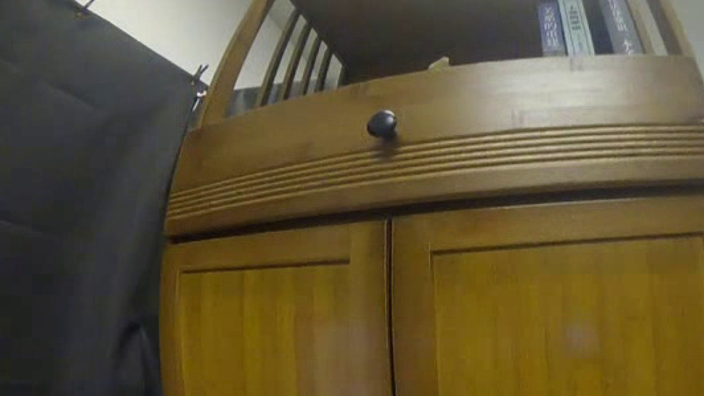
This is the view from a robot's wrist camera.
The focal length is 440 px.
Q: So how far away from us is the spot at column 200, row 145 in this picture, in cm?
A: About 47.7 cm.
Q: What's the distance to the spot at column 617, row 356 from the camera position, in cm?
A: About 22.3 cm.
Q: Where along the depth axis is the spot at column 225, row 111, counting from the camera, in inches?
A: About 21.7 in.
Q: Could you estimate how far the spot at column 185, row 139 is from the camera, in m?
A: About 0.495 m.
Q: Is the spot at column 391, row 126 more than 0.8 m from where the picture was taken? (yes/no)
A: No.
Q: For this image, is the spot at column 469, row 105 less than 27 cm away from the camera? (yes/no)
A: No.
